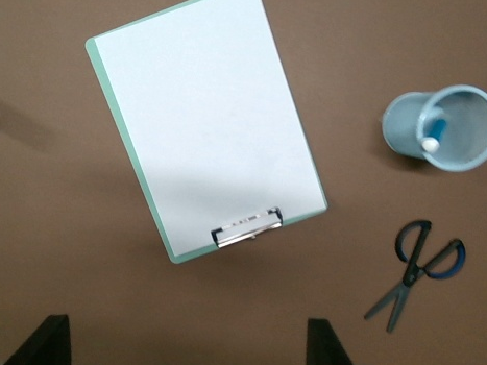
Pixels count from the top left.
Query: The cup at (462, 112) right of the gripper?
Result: Yep.
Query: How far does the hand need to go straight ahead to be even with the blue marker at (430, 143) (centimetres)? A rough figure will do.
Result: About 25 cm.
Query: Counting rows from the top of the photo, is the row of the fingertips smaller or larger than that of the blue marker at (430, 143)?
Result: Larger.
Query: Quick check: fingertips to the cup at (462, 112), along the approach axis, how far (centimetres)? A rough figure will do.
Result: About 31 cm.
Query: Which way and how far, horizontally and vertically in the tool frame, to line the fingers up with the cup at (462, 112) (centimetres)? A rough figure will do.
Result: Right 30 cm and up 10 cm.
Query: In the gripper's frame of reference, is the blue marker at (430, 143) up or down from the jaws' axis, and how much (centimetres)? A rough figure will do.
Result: Up 7 cm.
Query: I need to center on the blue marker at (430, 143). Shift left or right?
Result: Right.
